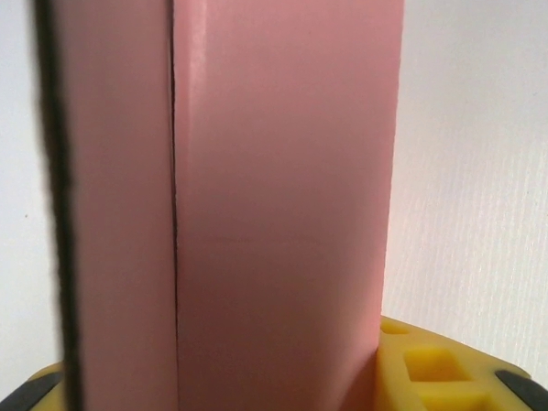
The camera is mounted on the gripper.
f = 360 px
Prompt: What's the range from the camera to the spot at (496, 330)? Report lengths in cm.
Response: 17.3

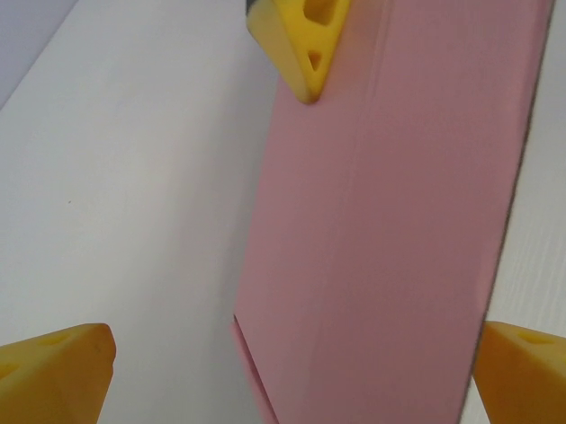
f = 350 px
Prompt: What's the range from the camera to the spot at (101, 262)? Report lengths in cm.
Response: 29.7

